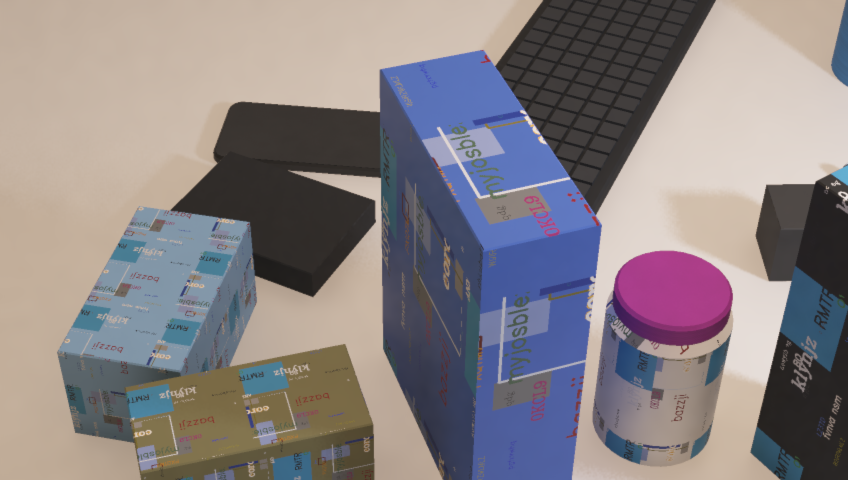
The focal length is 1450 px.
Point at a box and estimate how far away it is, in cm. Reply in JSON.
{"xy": [284, 219], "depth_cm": 99.0}
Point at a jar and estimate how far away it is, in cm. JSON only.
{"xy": [662, 357], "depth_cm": 79.0}
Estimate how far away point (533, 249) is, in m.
0.683
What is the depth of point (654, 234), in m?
1.015
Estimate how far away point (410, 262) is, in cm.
80.9
